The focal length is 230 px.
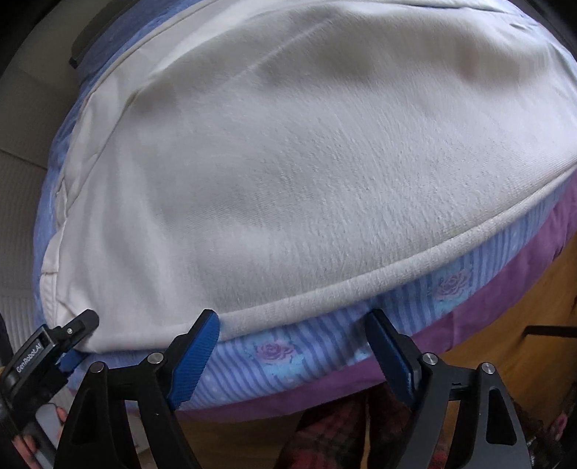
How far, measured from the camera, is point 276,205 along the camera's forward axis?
99mm

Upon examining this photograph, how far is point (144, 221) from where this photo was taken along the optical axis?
120 millimetres

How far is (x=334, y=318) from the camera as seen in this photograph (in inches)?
3.84

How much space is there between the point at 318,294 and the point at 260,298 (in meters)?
0.026

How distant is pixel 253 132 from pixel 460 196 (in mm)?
103

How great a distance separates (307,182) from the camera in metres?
0.097

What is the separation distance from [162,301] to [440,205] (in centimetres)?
14.9

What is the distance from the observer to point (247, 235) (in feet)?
0.329

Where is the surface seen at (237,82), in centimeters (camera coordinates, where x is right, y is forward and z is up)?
(-3.1, 11.2, 9.3)

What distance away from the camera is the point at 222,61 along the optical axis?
11.4 centimetres

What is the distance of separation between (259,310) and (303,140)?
0.267ft

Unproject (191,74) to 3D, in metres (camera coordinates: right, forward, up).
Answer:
(-0.068, 0.119, 0.115)

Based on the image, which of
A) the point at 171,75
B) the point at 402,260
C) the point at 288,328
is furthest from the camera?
the point at 171,75

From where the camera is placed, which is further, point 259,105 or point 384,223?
point 259,105

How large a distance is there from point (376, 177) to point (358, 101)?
0.142 ft

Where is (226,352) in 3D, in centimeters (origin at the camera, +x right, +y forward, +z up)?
(-3.4, 10.7, -6.3)

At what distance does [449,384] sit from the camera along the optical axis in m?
0.047

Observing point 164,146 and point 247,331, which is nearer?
point 247,331

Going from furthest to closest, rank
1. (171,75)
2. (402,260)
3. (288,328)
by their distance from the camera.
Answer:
(171,75) → (288,328) → (402,260)

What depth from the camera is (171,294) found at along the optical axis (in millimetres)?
111

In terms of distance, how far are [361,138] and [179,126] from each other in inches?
4.33

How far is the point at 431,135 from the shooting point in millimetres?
84
